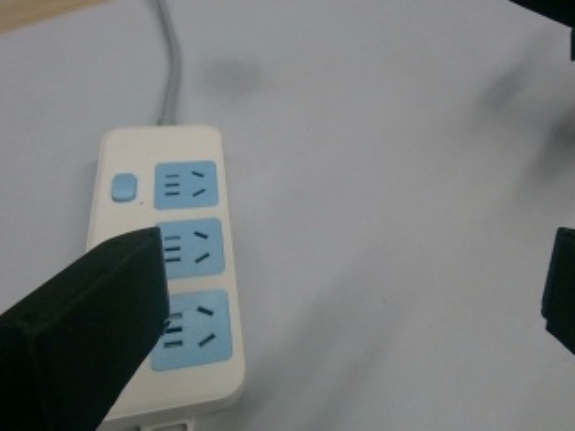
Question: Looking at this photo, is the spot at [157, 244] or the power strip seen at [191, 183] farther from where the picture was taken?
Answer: The power strip seen at [191, 183] is the farther one.

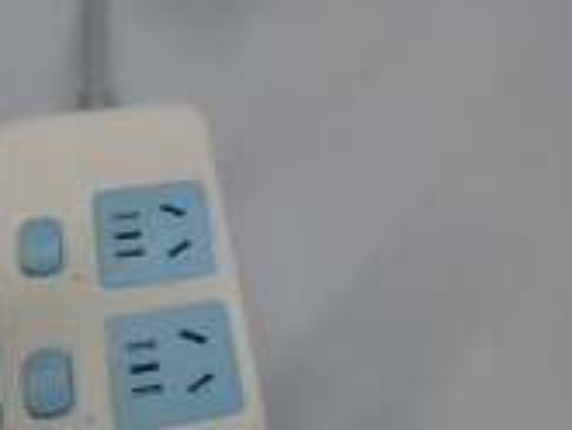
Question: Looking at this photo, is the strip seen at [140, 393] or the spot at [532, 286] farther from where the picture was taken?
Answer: The spot at [532, 286] is the farther one.

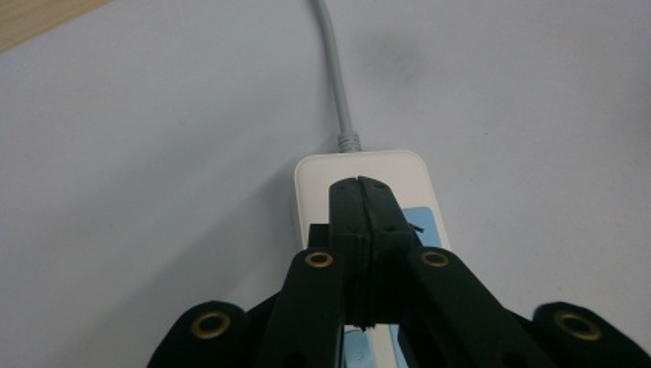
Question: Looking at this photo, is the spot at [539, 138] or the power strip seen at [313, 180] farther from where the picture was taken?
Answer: The spot at [539, 138] is the farther one.

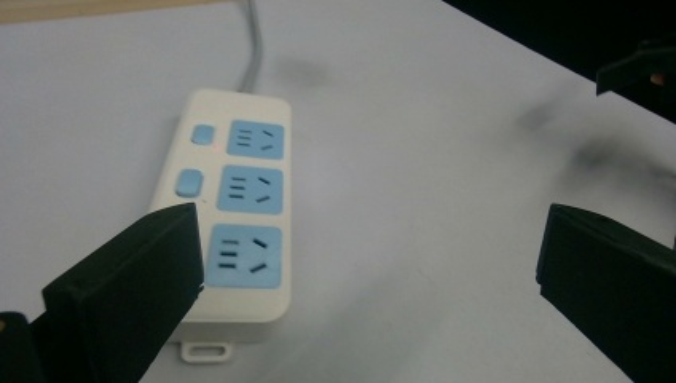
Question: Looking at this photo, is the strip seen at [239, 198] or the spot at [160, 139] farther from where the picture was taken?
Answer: The spot at [160, 139] is the farther one.

